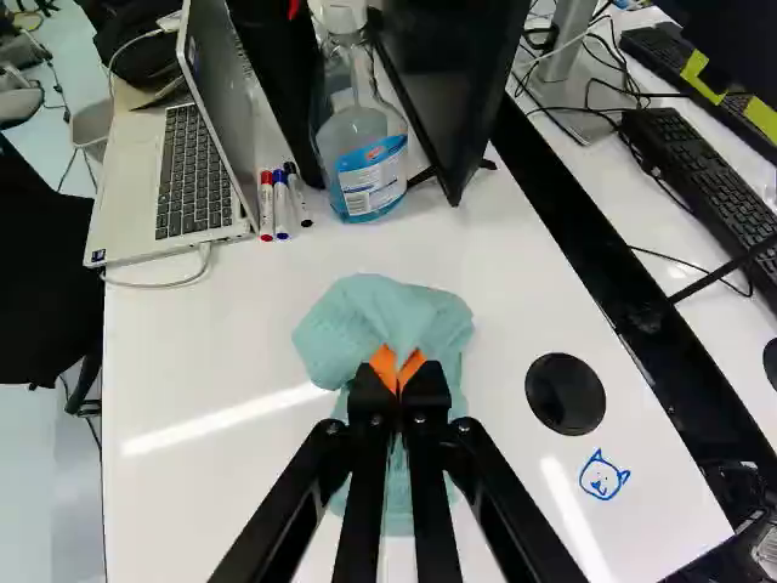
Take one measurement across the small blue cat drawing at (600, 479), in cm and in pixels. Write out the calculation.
True span ≈ 3.8 cm
Endpoints: (590, 493), (612, 464)
Apparent span = √((612 - 590)² + (493 - 464)²) = 36 px
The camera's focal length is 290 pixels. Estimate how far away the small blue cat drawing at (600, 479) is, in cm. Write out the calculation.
Distance from the camera = focal length · true span / apparent span = 290 · 3.8 / 36 = 30.6 cm
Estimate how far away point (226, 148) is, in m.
0.296
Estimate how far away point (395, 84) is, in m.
0.476
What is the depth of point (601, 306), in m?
0.381
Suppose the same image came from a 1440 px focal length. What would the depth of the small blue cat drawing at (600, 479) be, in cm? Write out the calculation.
Distance from the camera = focal length · true span / apparent span = 1440 · 3.8 / 36 = 152.0 cm
